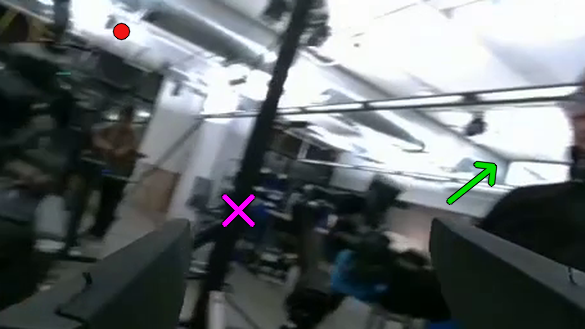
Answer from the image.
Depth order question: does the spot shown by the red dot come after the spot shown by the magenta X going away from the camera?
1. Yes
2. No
1

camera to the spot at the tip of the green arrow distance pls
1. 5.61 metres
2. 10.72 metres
1

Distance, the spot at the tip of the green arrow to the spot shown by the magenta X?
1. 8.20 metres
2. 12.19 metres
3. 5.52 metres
3

